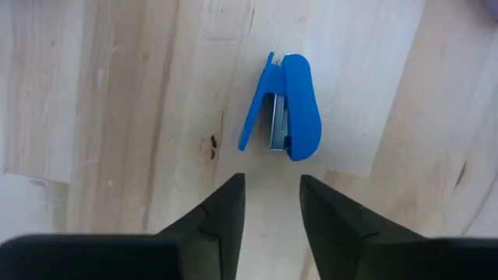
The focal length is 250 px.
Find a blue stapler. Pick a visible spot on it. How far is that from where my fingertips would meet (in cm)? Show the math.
Where the fingertips would meet: at (274, 184), depth ≈ 10.9 cm
Blue stapler: at (285, 82), depth ≈ 9.0 cm
Ahead = object depth - fingertip depth = 9.0 - 10.9 = -1.9 cm
Right of the fingertips ≈ 0.2 cm
Down from the fingertips ≈ -3.9 cm
Distance = √(ahead² + right² + down²) = √((-1.9)² + 0.2² + (-3.9)²) = 4.3 cm
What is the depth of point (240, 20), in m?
0.100
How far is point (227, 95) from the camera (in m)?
0.105
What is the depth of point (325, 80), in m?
0.107
